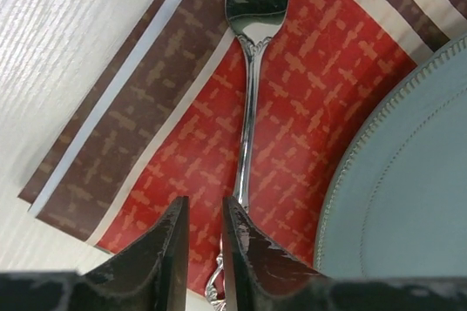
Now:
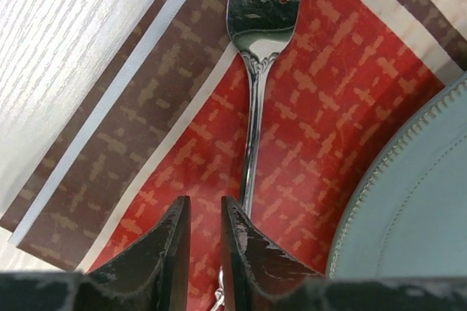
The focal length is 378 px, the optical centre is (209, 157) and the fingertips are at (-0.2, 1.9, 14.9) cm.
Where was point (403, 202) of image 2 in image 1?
[383, 173]
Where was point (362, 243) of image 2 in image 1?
[347, 214]
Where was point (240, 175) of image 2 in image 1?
[238, 150]
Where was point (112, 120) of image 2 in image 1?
[123, 99]
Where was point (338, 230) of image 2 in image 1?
[325, 201]
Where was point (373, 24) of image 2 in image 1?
[354, 11]
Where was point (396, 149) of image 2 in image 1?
[372, 126]
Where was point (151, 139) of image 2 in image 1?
[158, 116]
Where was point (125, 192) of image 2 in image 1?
[134, 165]
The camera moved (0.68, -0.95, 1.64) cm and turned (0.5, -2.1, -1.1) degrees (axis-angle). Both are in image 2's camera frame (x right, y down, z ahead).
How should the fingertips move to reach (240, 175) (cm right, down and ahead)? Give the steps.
Match in image 1: (238, 150)
Lens distortion: small
Corrected for the turn = (238, 150) rotated by (-0.5, 2.1, 1.1) degrees = (252, 154)
Shift in y = 154 − 175 = -21 px
Pixels from centre = 154 − 157 = -3 px
Depth = (focal length × move down − pixels from centre × move ahead) ÷ shift = (378 × (-0.95) − (-3) × 1.64) ÷ (-21) = (-359.1 − (-4.92)) ÷ (-21) = -354.18 ÷ (-21) = 16.9 cm
Right of the camera = (x − centre x) × depth ÷ focal length = (240 − 209) × 16.9 ÷ 378 = 1.4 cm
Down from the camera = (y − centre y) × depth ÷ focal length = (175 − 157) × 16.9 ÷ 378 = 0.8 cm
From the fingertips = (right, down, depth) − fingertips = (1.4, 0.8, 16.9) − (-0.2, 1.9, 14.9) = (1.6, -1.1, 2.0) cm
Between the fingers? no
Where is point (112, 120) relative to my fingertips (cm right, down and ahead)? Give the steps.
Match in image 1: (123, 99)
Lens distortion: small
Corrected for the turn = (123, 99) rotated by (-0.5, 2.1, 1.1) degrees = (139, 101)
Shift in x = 139 − 112 = 27 px
Pixels from centre = 139 − 209 = -70 px
Depth = (focal length × move right − pixels from centre × move ahead) ÷ shift = (378 × 0.68 − (-70) × 1.64) ÷ 27 = (257.04 − (-114.8)) ÷ 27 = 371.84 ÷ 27 = 13.8 cm
Right of the camera = (x − centre x) × depth ÷ focal length = (112 − 209) × 13.8 ÷ 378 = -3.5 cm
Down from the camera = (y − centre y) × depth ÷ focal length = (120 − 157) × 13.8 ÷ 378 = -1.4 cm
From the fingertips = (right, down, depth) − fingertips = (-3.5, -1.4, 13.8) − (-0.2, 1.9, 14.9) = (-3.3, -3.3, -1.1) cm
Between the fingers? no
